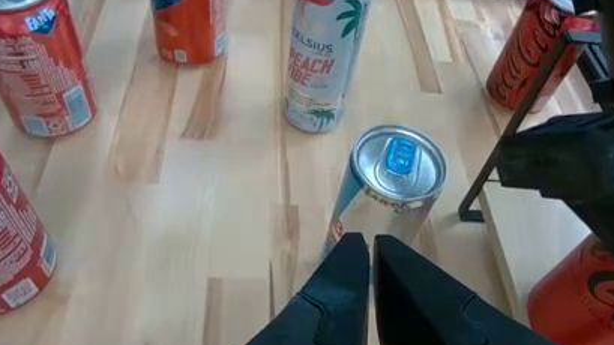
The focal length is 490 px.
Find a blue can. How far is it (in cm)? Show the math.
Pixel: (392, 179)
Edge pixels: (342, 184), (430, 210)
Size in pixels = √((430 − 342)² + (210 − 184)²) = 92 px
True size ≈ 4.8 cm
Distance = focal length × true size / size in pixels = 490 × 4.8 / 92 = 25.6 cm
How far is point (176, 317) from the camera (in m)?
0.322
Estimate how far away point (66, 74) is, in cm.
35.8
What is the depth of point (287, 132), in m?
0.438
